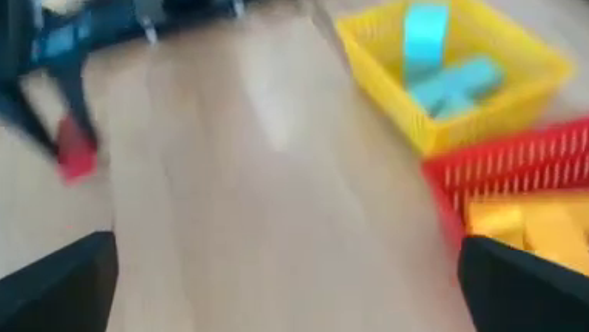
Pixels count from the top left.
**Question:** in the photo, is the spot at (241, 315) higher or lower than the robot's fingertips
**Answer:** lower

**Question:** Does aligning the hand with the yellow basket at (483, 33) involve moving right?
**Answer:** yes

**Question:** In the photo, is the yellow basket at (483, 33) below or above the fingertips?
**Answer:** above

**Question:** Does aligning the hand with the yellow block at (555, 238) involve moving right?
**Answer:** yes

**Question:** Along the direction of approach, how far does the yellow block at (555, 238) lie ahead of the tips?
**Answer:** 0.162 metres

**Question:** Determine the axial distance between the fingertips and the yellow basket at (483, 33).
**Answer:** 0.323 metres

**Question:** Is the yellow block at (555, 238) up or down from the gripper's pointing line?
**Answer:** down

